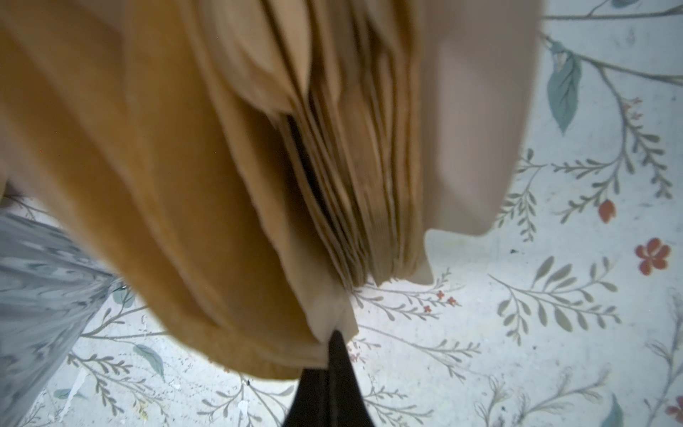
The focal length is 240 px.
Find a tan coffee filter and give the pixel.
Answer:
[176, 228]

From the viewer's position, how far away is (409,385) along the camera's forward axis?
13.6cm

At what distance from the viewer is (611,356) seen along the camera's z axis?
0.413ft

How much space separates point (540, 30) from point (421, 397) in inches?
7.47

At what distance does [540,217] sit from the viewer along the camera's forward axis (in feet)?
0.404

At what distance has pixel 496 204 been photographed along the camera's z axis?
0.123 m

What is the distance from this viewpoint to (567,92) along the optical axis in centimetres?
11.8

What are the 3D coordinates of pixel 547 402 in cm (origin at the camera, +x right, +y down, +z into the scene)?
(11.9, 10.0, 13.1)

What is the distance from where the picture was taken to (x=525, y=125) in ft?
0.392

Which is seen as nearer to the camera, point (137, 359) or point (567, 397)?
point (567, 397)

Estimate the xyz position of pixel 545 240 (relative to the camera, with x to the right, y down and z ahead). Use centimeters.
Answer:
(11.2, 1.6, 12.4)

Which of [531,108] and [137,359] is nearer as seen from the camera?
[531,108]

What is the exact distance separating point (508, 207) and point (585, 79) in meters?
0.066

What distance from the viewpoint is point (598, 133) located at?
0.118 m

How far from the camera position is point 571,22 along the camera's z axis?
115 mm

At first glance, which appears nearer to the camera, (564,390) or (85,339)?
(564,390)

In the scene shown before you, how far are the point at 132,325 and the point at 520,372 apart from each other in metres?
0.228

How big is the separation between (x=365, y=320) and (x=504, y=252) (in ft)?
0.269
